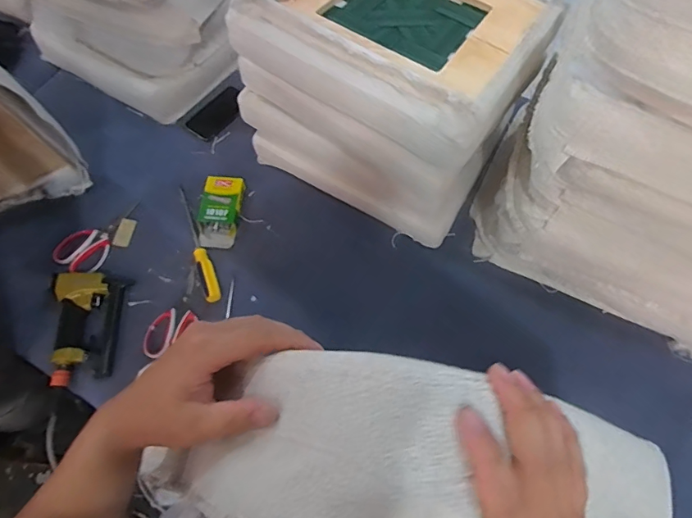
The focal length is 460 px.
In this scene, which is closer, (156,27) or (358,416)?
(358,416)

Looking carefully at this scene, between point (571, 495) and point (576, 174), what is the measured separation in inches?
17.48

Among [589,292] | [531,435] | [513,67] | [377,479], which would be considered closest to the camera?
[377,479]

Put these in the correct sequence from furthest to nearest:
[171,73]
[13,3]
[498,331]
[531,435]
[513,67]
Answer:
[13,3] > [171,73] > [498,331] > [513,67] > [531,435]

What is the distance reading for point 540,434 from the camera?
268 millimetres

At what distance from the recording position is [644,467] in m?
0.41

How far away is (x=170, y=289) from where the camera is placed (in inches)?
36.90

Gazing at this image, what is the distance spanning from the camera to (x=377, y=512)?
0.24 metres

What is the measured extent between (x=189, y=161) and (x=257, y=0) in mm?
425

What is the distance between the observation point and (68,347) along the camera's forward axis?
85.3cm

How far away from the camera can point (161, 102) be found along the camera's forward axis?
109.1cm

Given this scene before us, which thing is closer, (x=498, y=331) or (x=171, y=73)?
(x=498, y=331)

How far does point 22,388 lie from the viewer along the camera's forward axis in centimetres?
94.6

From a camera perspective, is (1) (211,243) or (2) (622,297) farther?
(1) (211,243)

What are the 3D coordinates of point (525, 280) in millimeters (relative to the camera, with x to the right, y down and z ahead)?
(365, 44, 940)

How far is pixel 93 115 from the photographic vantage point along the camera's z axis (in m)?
1.14

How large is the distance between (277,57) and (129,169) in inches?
19.62

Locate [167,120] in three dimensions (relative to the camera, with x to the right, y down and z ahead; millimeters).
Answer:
(-434, -338, 1120)

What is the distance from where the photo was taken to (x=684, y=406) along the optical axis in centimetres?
82.1

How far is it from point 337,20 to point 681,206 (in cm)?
61.3

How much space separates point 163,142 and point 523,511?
1.09 m

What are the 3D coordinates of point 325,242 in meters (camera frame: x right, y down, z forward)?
(-0.044, -0.035, 0.966)

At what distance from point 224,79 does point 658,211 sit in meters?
1.01
